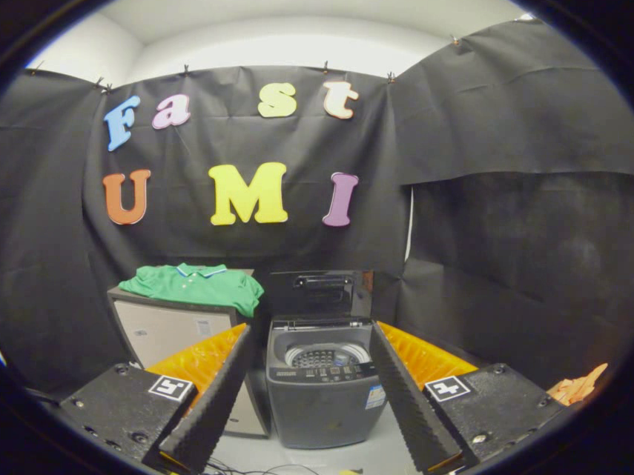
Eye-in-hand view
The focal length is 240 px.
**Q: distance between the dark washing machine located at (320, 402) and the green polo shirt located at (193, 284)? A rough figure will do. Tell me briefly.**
Roughly 539 mm.

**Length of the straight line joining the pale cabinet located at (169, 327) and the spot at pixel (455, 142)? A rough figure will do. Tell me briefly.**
Close to 1111 mm.

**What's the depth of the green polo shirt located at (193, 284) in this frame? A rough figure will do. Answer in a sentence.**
The camera is 570 mm from the green polo shirt located at (193, 284).

